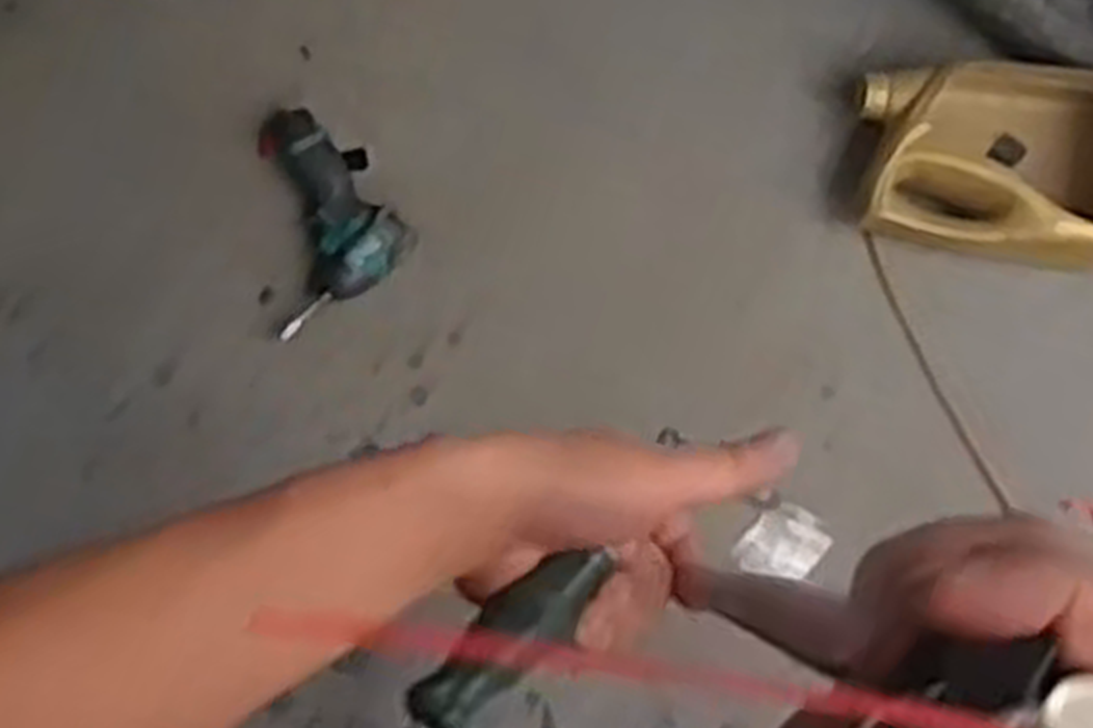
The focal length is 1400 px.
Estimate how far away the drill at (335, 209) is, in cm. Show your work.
Endpoints: (275, 109), (296, 333)
Real span ~ 24.6 cm
Span in the image = sqrt((296 - 275)**2 + (333 - 109)**2) = 225 px
Distance = focal length * real span / span in the image = 1400 * 24.6 / 225 = 153.1 cm
